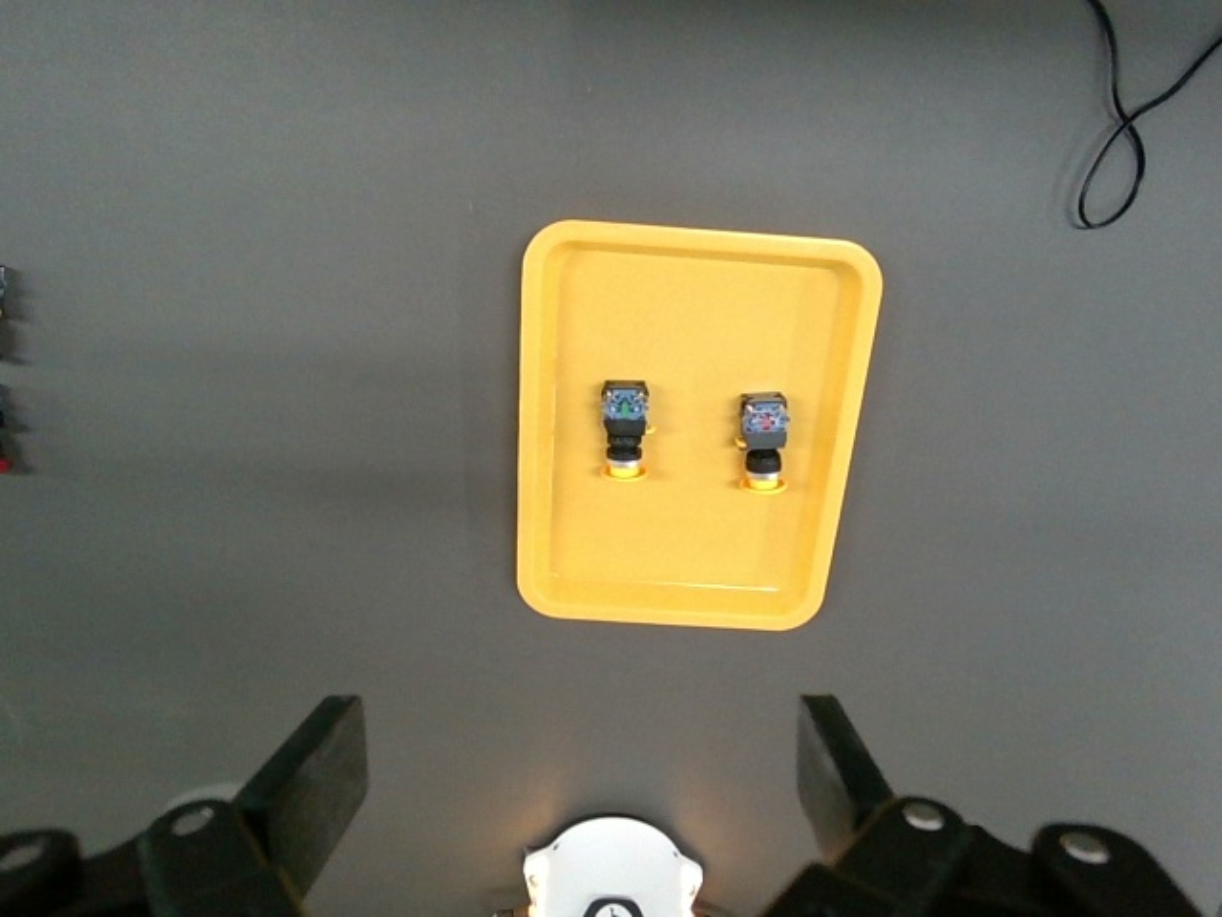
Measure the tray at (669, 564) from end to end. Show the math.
True size ≈ 26.6 cm
Edge pixels: (517, 416), (854, 439)
Size in pixels = √((854 - 517)² + (439 - 416)²) = 338 px
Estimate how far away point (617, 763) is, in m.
0.741
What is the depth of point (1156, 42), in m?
0.506
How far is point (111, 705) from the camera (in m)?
0.723
